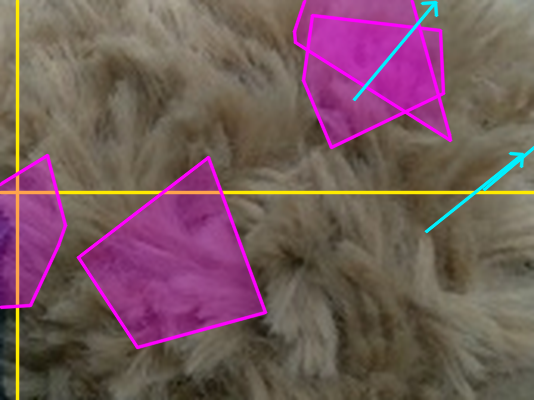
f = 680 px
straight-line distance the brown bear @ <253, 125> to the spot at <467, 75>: 2.8 centimeters
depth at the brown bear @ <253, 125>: 8.0 centimeters
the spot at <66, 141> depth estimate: 8.0 centimeters
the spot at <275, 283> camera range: 7.8 centimeters
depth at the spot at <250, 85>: 8.1 centimeters
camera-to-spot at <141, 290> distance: 7.8 centimeters
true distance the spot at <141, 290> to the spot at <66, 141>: 2.0 centimeters
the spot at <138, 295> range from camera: 7.8 centimeters
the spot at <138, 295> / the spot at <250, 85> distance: 2.8 centimeters
